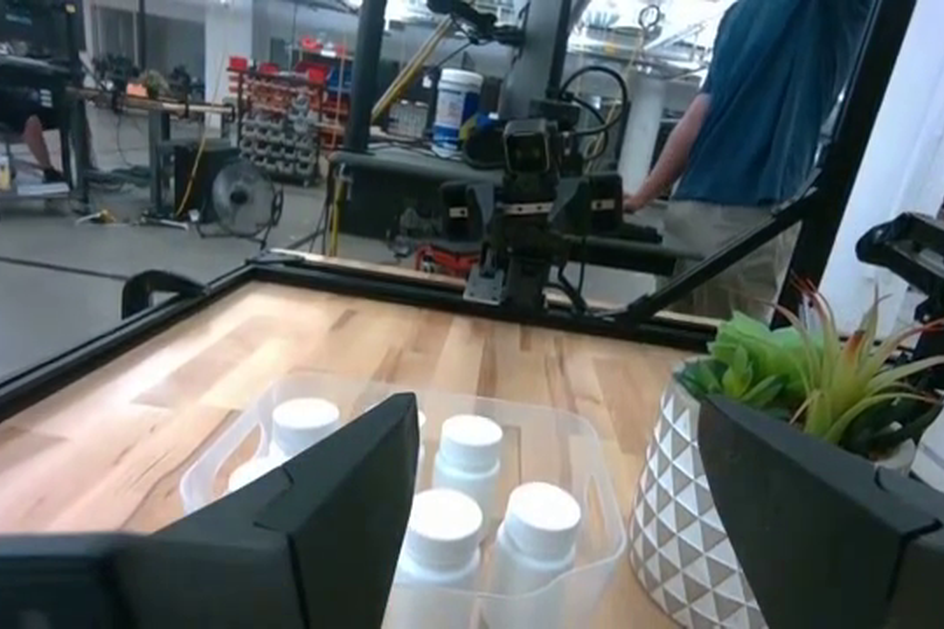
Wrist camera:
The breadth of the cap at 542,523 is about 3.5 centimetres.
In terms of distance to the camera, between the cap at 542,523 and the bottle at 467,456 the larger belongs to the bottle.
